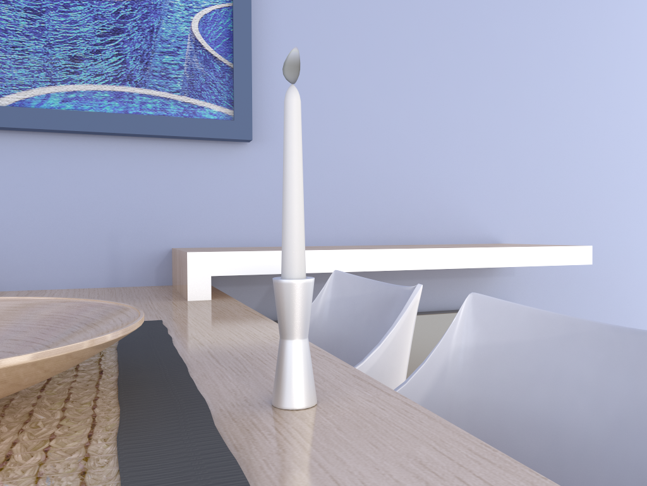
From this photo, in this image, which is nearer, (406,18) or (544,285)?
(406,18)

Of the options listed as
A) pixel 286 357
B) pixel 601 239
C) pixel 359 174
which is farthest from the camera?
pixel 601 239

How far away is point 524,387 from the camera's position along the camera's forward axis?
30.8 inches

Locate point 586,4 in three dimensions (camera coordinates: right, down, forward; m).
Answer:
(1.13, -1.02, 2.40)

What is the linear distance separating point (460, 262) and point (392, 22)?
3.24ft

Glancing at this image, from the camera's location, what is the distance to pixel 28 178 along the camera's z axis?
169 centimetres

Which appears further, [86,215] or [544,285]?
[544,285]

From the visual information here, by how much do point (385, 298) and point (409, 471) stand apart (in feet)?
2.88

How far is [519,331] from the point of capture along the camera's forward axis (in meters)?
0.80

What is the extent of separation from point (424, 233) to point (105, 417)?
1.75 metres

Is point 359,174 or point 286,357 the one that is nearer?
point 286,357

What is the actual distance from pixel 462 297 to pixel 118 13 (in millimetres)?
1567

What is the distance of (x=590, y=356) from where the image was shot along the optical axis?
0.71 m

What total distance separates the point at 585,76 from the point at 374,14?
1001mm

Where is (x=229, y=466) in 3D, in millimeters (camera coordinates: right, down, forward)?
(-66, 157, 393)

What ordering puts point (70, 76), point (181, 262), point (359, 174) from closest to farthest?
1. point (181, 262)
2. point (70, 76)
3. point (359, 174)

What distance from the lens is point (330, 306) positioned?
4.62ft

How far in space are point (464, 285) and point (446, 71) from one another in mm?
837

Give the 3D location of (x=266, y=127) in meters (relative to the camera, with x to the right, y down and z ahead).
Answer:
(-0.20, -0.40, 1.93)

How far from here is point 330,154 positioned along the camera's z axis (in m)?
2.01

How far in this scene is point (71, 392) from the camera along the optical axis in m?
0.59

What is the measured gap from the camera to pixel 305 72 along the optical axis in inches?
77.9

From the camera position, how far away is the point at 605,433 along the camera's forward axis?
66cm
